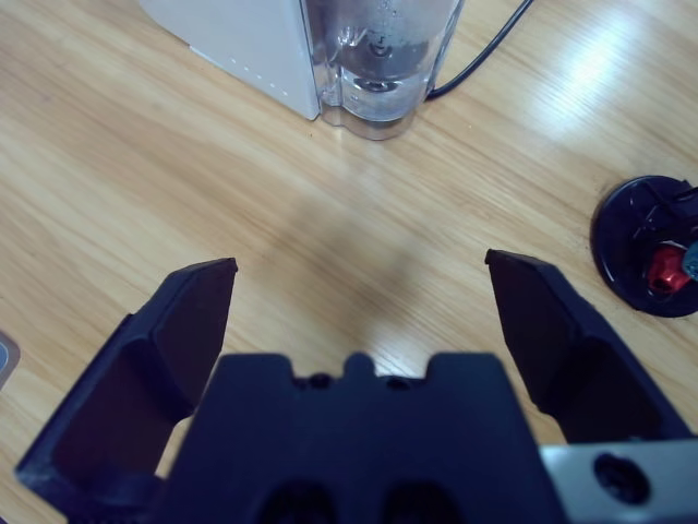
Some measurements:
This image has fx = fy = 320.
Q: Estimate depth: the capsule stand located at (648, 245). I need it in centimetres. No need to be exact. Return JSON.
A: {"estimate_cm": 23}
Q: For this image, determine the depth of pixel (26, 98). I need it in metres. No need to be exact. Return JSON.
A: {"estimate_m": 0.26}
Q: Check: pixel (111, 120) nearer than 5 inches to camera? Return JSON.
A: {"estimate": false}
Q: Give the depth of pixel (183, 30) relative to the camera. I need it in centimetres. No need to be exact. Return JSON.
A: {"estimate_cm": 25}
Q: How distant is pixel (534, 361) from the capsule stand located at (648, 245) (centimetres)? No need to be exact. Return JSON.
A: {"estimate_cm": 22}
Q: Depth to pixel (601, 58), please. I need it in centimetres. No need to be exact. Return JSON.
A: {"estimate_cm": 27}
